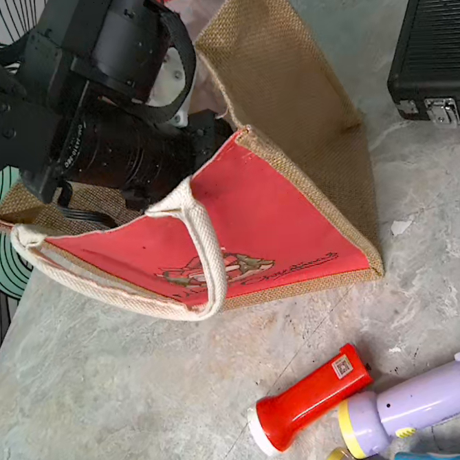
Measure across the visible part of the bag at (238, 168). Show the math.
Physical size ≈ 26.5 cm
Edge pixels: (139, 311), (320, 51)
Size in pixels = √((320 − 139)² + (311 − 51)²) = 317 px
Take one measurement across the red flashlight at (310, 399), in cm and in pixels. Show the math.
Physical size ≈ 11.5 cm
Edge pixels: (253, 438), (364, 364)
Size in pixels = √((364 − 253)² + (438 − 364)²) = 133 px
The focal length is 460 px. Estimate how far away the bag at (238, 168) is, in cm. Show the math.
Distance = focal length × physical size / size in pixels = 460 × 26.5 / 317 = 38.5 cm
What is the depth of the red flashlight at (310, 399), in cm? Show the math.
Distance = focal length × physical size / size in pixels = 460 × 11.5 / 133 = 39.8 cm
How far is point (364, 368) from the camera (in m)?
0.415
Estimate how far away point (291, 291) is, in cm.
47.8
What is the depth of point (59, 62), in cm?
26.8
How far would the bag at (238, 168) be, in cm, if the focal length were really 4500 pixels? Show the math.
Distance = focal length × physical size / size in pixels = 4500 × 26.5 / 317 = 376.2 cm
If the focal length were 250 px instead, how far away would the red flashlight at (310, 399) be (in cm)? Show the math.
Distance = focal length × physical size / size in pixels = 250 × 11.5 / 133 = 21.6 cm
